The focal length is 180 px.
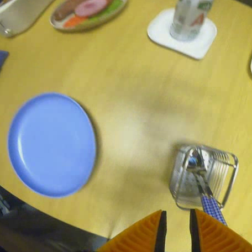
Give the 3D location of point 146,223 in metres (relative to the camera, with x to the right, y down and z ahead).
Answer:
(0.010, 0.078, 0.109)

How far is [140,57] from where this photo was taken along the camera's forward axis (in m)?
0.345

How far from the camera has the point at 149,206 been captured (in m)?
0.308

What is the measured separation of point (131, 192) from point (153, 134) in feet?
0.423

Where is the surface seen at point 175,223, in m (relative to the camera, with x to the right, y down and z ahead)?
(0.086, 0.221, 0.298)

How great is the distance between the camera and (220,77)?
32.2 centimetres

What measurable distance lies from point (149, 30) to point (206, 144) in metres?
0.302

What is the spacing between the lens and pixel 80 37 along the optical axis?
1.217 ft

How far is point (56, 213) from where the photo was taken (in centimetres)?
32.5

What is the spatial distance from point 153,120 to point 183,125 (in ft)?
0.187

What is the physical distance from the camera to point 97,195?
32.1 centimetres

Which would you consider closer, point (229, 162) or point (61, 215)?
point (229, 162)

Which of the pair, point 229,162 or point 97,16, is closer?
point 229,162

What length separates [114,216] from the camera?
1.025 feet

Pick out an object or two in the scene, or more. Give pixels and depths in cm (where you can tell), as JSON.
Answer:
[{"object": "wire cutlery holder", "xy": [204, 175]}, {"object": "blue plate", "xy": [52, 144], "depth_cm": 33.7}, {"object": "bottle", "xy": [194, 7], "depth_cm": 21.2}, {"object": "white coaster", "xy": [194, 48], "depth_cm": 32.8}, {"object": "food plate", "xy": [89, 8]}, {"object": "checked handle", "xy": [211, 206], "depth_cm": 19.8}]

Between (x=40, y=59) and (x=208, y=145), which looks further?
(x=40, y=59)

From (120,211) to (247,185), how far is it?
0.884ft

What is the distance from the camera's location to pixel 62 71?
0.363 meters
